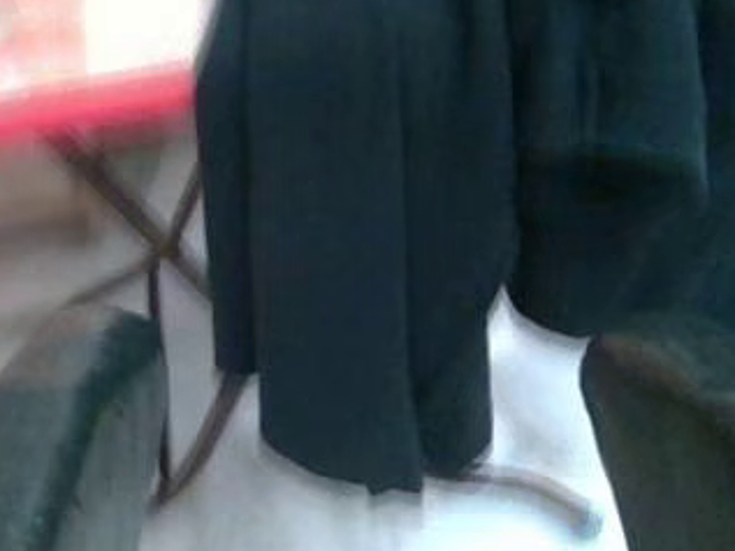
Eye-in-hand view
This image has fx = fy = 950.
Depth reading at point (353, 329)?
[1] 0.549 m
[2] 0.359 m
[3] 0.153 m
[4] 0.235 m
2

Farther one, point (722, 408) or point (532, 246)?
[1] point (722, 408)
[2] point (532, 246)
2

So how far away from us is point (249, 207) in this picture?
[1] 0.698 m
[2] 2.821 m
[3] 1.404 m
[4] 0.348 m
4

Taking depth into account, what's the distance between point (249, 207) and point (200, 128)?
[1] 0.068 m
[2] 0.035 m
2

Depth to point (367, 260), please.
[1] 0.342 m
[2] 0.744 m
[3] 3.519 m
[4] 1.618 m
1

